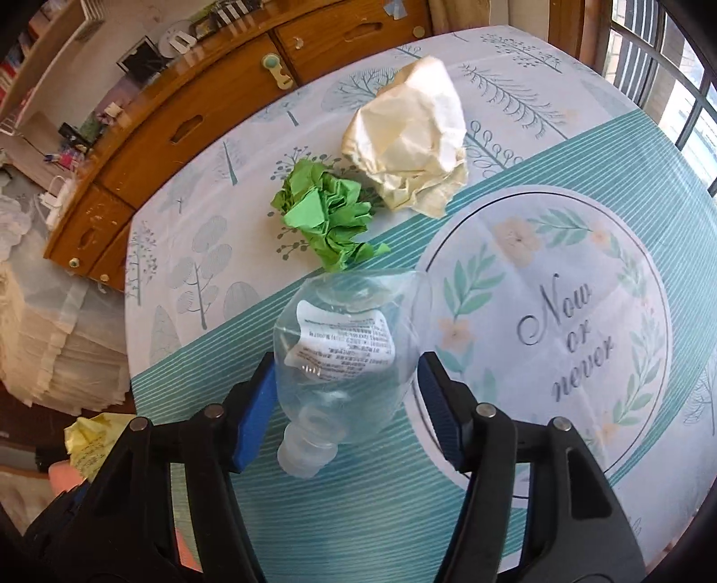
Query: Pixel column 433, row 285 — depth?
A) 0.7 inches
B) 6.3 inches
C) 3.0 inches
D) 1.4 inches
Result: B) 6.3 inches
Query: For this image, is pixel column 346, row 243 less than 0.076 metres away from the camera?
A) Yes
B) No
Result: B) No
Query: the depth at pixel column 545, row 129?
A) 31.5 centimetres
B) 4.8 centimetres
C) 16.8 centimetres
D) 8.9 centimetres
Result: C) 16.8 centimetres
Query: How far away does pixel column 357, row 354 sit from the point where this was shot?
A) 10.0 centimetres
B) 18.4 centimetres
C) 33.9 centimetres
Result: A) 10.0 centimetres
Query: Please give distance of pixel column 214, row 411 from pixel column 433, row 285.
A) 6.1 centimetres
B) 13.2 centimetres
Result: B) 13.2 centimetres
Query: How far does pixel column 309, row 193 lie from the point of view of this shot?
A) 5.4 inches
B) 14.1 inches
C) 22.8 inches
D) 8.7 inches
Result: A) 5.4 inches
